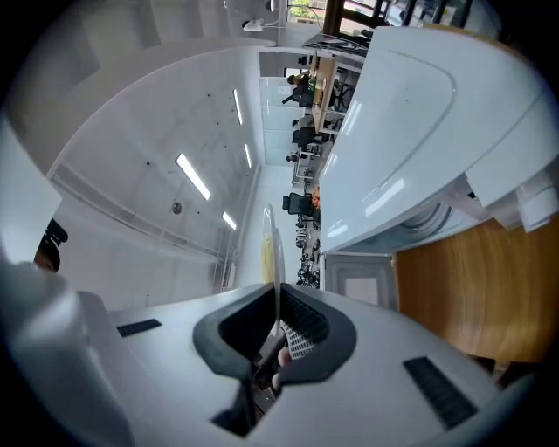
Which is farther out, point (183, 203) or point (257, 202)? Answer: Point (257, 202).
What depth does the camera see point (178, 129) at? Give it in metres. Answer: It's 2.12 metres away.
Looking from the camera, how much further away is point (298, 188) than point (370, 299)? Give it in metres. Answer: 5.47 metres.
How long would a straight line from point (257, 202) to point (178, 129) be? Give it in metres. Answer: Estimated: 3.91 metres.
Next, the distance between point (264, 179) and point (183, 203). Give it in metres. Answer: It comes to 3.81 metres.
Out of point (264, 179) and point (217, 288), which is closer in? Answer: point (217, 288)
